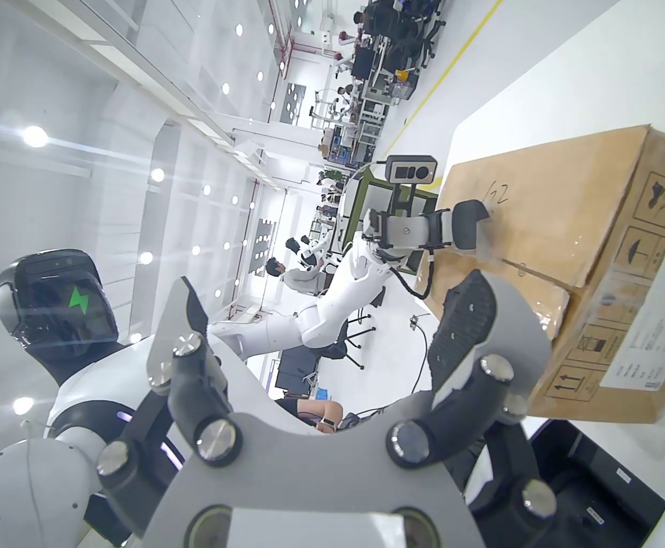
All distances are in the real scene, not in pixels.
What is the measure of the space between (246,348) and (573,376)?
608mm

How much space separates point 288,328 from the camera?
622 millimetres

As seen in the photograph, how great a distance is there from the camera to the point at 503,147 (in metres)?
0.55

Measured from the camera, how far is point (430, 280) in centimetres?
43.6

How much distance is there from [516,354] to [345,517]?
5.6 centimetres

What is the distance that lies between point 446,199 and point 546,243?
0.23 m

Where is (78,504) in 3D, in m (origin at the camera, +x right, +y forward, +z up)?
(-0.310, 0.269, -0.284)

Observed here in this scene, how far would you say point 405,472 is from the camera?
5.4 cm

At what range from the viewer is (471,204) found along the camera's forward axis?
30.2cm

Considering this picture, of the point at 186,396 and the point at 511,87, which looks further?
the point at 511,87

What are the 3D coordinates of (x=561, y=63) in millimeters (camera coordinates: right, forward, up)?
(409, 406, 374)

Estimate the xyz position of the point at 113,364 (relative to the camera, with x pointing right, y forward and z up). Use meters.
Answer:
(-0.373, 0.408, -0.154)

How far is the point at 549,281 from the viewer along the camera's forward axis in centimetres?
21.5

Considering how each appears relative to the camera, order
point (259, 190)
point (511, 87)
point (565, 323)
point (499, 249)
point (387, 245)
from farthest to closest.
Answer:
1. point (259, 190)
2. point (511, 87)
3. point (387, 245)
4. point (499, 249)
5. point (565, 323)

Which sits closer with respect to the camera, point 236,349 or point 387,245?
point 387,245

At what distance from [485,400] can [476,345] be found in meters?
0.01

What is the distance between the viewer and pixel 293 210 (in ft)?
20.52

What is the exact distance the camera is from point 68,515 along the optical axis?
0.835ft

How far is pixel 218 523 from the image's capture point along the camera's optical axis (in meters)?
0.05

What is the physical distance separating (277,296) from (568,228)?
21.064ft

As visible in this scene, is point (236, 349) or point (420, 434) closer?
point (420, 434)

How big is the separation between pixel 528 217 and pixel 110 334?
2.333ft

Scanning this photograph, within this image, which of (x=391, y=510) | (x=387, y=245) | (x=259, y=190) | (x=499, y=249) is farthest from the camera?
(x=259, y=190)
